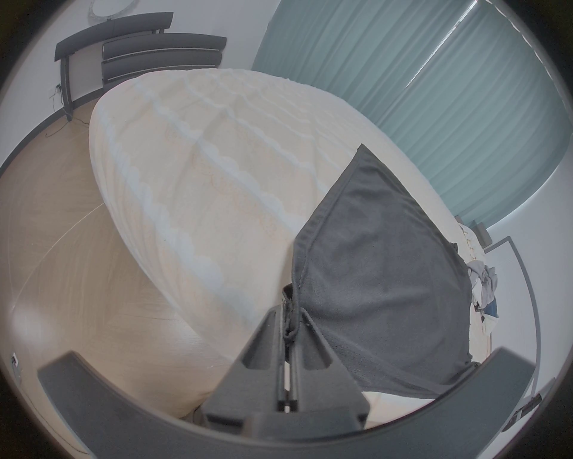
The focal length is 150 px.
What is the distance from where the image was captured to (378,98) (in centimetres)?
100.1

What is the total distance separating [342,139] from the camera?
12.43 inches

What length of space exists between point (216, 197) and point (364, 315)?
16.1 centimetres

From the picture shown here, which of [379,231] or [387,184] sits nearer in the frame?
[379,231]

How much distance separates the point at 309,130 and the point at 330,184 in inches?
5.57

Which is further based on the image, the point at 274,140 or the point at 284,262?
the point at 274,140

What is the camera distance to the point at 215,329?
96 mm

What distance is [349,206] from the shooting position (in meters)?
0.176

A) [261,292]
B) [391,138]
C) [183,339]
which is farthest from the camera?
[391,138]

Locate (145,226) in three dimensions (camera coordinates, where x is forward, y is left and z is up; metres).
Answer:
(0.096, 0.109, 0.002)

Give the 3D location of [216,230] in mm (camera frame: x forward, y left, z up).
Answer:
(106, 49, 0)

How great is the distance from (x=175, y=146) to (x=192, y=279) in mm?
125

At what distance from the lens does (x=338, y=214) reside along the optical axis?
16.2cm

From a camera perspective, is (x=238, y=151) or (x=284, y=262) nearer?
(x=284, y=262)

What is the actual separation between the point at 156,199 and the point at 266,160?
4.46 inches

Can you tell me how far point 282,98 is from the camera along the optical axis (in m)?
0.300

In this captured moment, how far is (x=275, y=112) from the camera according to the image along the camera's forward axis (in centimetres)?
23.4

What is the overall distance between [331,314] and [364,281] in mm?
50

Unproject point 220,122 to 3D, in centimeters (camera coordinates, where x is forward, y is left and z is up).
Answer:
(16.0, 8.0, 13.2)

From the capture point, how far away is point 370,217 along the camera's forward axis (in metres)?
0.185

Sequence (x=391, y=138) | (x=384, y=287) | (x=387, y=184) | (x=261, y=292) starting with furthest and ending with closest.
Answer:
(x=391, y=138) → (x=387, y=184) → (x=384, y=287) → (x=261, y=292)

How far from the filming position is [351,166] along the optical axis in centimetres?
23.9

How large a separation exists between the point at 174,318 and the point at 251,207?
46.8cm
